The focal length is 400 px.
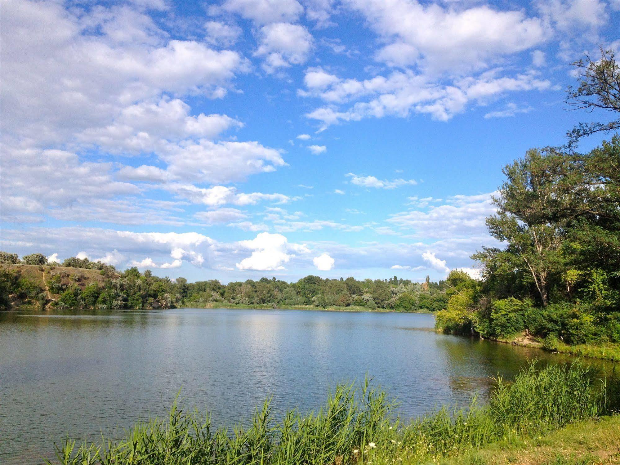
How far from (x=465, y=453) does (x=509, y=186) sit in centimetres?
3249

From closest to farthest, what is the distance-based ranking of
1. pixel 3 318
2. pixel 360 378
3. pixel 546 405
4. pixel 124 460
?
pixel 124 460 < pixel 546 405 < pixel 360 378 < pixel 3 318

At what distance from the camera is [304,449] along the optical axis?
8.41 m

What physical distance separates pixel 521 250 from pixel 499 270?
2.78 metres

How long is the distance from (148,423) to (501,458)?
10819mm

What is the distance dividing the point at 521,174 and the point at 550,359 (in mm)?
16714

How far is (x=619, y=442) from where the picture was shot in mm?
7590

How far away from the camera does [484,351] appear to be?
32.8 m

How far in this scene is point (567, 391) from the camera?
1280cm

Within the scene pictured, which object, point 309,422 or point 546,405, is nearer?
point 309,422

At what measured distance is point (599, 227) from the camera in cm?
1335

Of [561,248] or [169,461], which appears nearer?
[169,461]

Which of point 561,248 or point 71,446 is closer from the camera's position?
point 71,446

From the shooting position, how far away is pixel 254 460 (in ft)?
26.1

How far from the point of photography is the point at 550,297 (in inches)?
1411

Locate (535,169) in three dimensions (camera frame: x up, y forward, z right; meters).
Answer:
(3.20, 20.31, 11.44)

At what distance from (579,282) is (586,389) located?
48.0 feet

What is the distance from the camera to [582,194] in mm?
14508

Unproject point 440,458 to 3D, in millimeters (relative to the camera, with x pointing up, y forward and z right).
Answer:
(-4517, 7984, 2615)

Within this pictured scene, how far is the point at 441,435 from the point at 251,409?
25.6 ft

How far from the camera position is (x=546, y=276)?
35.4 metres

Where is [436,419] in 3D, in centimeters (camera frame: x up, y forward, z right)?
(-489, 1046, 331)

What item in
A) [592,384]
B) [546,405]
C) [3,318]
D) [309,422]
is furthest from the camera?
[3,318]
